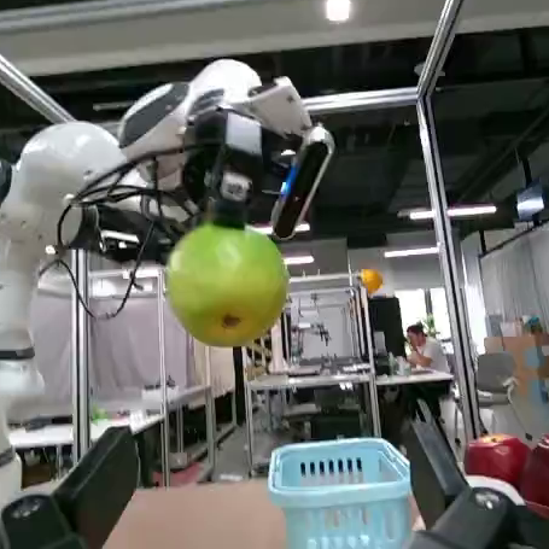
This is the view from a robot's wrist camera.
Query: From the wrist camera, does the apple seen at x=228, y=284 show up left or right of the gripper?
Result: left
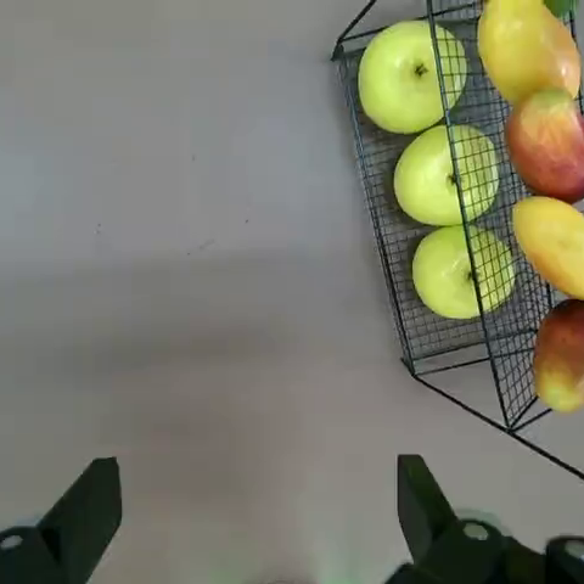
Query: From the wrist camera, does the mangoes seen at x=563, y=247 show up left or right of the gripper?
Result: right
